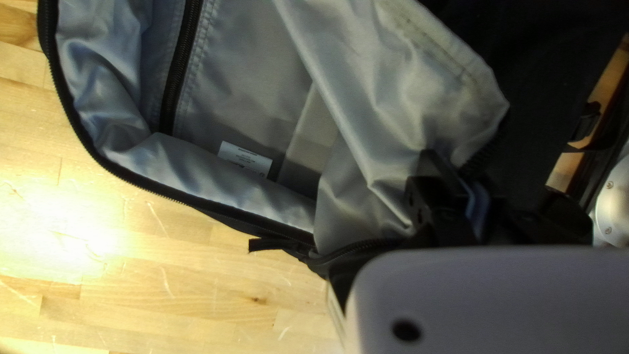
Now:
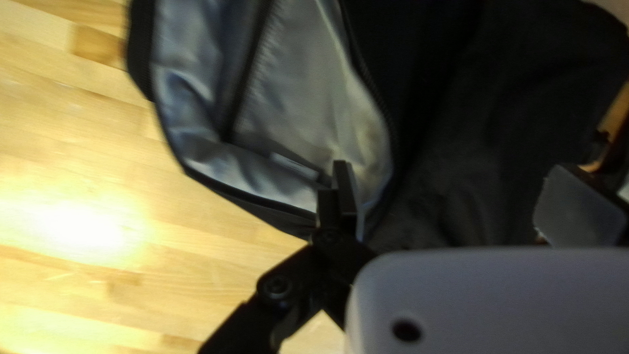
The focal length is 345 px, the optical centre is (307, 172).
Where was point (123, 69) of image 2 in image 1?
[40, 50]
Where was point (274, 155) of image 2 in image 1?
[222, 144]
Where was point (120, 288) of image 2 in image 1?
[56, 303]
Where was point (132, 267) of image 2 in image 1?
[68, 278]
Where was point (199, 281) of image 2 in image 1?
[148, 290]
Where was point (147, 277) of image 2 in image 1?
[88, 288]
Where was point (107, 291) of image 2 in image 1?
[42, 307]
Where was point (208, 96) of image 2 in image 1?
[130, 74]
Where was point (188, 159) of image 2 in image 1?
[102, 148]
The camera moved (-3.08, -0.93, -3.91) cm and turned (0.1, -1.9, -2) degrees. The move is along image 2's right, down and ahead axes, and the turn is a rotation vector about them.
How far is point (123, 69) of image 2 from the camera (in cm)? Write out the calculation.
In image 1: (40, 50)
Lens distortion: small
Corrected for the turn = (40, 50) rotated by (-0.1, 1.9, 2) degrees = (62, 45)
Disparity in x = 62 - 123 = -61 px
Pixels from centre = 62 - 307 = -245 px
Depth = (focal length * move right - pixels from centre * move ahead) / disparity = (345 * (-3.08) - (-245) * (-3.91)) / (-61) = (-1062.6 - 957.95) / (-61) = -2020.55 / (-61) = 33.1 cm
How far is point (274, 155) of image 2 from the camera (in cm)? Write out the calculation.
In image 1: (222, 144)
Lens distortion: small
Corrected for the turn = (222, 144) rotated by (-0.1, 1.9, 2) degrees = (235, 142)
Disparity in x = 235 - 274 = -39 px
Pixels from centre = 235 - 307 = -72 px
Depth = (focal length * move right - pixels from centre * move ahead) / disparity = (345 * (-3.08) - (-72) * (-3.91)) / (-39) = (-1062.6 - 281.52) / (-39) = -1344.12 / (-39) = 34.5 cm
